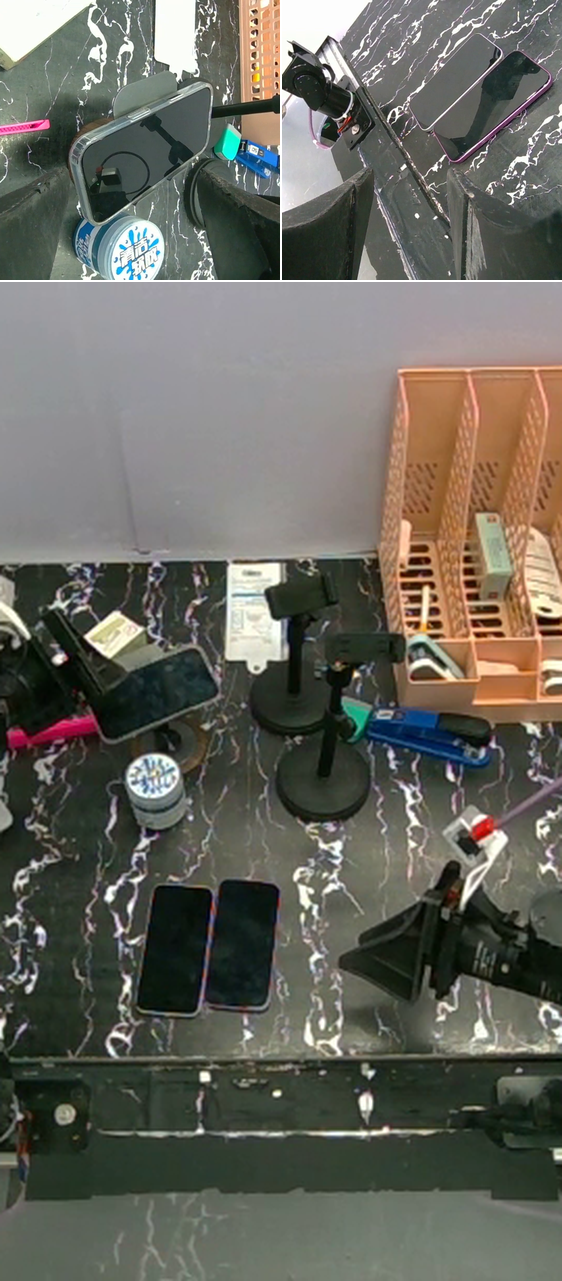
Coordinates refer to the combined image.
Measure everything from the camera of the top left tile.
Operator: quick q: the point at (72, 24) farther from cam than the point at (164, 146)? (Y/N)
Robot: Y
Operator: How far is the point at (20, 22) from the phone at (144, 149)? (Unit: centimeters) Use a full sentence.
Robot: Taking depth into account, the point at (20, 22) and the phone at (144, 149) are 14.4 cm apart.
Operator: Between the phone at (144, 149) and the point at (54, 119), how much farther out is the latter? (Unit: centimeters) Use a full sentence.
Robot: Seen from the camera, the point at (54, 119) lies further off than the phone at (144, 149) by about 5.8 cm.
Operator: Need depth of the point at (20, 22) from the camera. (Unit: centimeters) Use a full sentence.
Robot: In this image, the depth of the point at (20, 22) is roughly 20.1 cm.
